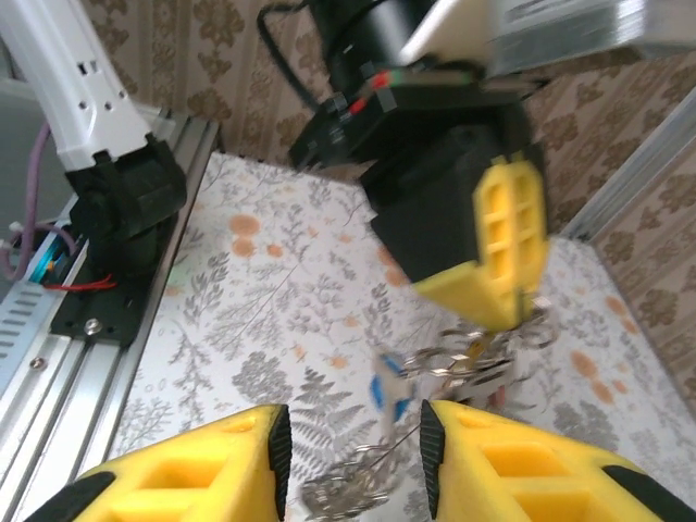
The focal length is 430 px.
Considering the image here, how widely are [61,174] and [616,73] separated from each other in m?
0.797

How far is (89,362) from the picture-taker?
378 millimetres

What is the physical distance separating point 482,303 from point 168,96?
0.654 m

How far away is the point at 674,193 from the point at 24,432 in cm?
92.5

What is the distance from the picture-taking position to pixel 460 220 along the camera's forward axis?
0.472ft

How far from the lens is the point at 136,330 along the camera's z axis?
0.405 metres

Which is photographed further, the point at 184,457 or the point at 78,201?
the point at 78,201

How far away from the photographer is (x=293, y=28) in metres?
0.585

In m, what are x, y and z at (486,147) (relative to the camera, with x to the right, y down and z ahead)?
(0.048, -0.040, 0.149)

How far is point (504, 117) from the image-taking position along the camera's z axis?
0.154 m

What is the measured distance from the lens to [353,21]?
164 millimetres

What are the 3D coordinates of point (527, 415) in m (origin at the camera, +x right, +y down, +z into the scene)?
(0.206, 0.181, 0.492)

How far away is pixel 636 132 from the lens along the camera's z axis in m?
0.725

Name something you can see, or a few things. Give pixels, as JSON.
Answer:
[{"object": "blue key", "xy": [386, 395]}]

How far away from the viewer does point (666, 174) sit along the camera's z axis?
2.402 feet

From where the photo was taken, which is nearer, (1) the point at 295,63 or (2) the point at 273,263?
(2) the point at 273,263

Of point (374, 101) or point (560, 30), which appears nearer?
point (560, 30)

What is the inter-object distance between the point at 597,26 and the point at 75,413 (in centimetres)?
42.0
